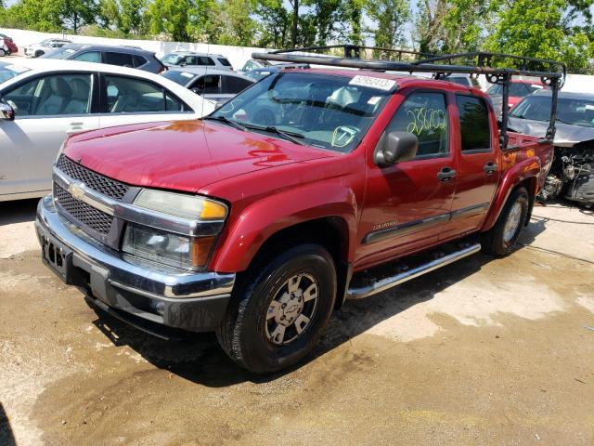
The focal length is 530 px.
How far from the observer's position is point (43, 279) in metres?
4.21

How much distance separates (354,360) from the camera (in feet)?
11.6

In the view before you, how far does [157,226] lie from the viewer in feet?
8.68

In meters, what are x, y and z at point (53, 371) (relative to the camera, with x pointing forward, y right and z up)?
(3.11, -1.43, -0.87)

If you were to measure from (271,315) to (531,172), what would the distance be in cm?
382

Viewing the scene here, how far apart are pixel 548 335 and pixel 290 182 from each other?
264 cm

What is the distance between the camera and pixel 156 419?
2795 millimetres

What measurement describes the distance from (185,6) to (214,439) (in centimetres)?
4499

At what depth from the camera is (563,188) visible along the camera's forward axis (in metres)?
8.52

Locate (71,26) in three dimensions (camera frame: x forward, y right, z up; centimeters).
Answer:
(5859, -2497, 2178)

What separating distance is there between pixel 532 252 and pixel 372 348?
3.41 m

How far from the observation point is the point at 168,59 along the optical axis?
21062 millimetres

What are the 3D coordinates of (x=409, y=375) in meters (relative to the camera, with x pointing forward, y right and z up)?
(3.43, 0.73, -0.99)

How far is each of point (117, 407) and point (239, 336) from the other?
0.76 m

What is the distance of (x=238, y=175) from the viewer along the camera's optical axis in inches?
110

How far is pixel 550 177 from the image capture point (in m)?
8.27

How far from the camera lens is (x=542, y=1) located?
24.7 meters

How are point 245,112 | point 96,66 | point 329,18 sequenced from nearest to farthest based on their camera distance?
1. point 245,112
2. point 96,66
3. point 329,18

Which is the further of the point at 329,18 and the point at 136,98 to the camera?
the point at 329,18

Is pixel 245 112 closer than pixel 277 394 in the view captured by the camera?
No

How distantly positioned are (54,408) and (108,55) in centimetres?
1247

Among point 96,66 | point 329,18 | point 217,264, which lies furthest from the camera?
point 329,18

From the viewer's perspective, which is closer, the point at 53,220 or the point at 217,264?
the point at 217,264
